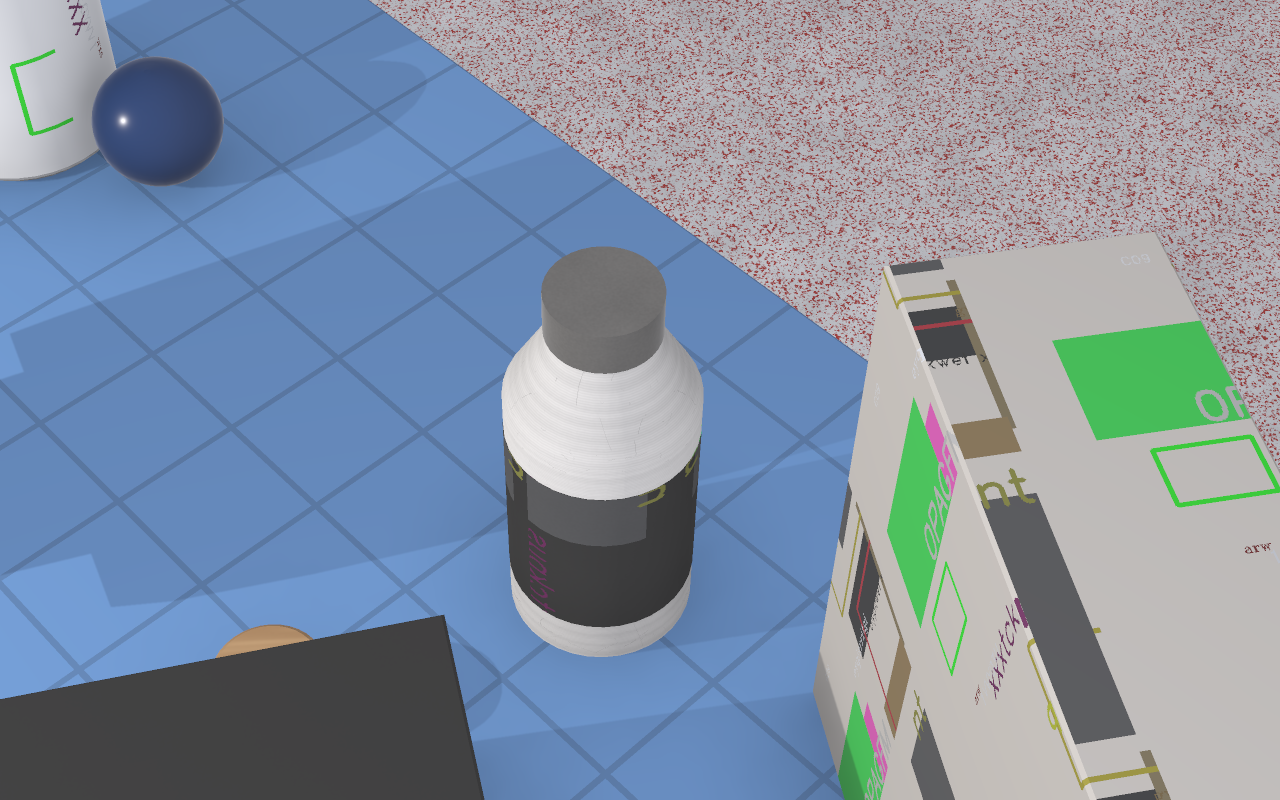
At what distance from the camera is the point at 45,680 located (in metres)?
0.53

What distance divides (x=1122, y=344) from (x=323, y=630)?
0.25 m

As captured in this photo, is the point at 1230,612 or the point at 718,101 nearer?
the point at 1230,612

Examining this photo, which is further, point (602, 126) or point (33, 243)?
point (602, 126)

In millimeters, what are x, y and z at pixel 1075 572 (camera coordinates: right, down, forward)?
(80, 32, 354)

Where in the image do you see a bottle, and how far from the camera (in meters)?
[601,459], 0.473 meters

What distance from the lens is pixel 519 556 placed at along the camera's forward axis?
52.3cm

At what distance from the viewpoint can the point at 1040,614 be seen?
34.8 centimetres

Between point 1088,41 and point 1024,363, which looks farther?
point 1088,41

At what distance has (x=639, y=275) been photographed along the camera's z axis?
46.7 cm

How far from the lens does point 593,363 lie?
461 millimetres

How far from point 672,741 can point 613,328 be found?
0.13 metres

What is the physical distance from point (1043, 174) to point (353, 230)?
46.97 inches

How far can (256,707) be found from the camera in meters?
0.45

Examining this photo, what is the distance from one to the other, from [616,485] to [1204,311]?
125.2 centimetres

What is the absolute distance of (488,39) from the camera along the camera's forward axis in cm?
184.2

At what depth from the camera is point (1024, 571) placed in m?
0.35

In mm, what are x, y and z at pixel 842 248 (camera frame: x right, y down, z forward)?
(175, -131, 1671)
